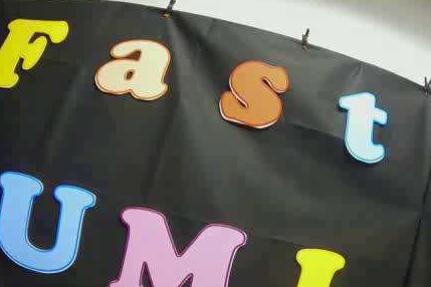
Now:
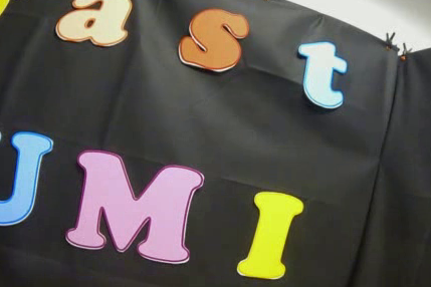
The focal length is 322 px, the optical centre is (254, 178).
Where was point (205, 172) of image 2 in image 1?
[247, 230]
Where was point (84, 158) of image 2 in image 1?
[128, 214]
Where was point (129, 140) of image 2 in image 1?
[171, 197]
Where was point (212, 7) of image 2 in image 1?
[251, 59]
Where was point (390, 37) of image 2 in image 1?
[428, 82]
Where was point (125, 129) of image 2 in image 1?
[167, 186]
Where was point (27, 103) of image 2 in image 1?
[69, 155]
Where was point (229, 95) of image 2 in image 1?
[270, 151]
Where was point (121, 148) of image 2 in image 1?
[164, 205]
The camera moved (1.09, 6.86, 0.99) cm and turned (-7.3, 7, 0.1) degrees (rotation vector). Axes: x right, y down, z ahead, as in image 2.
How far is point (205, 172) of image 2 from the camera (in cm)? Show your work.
In image 1: (247, 230)
Lens distortion: too large to triangulate
Depth by eye ≈ 89.1 cm
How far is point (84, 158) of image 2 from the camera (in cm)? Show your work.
In image 1: (128, 214)
Lens distortion: too large to triangulate
Depth by eye ≈ 78.6 cm
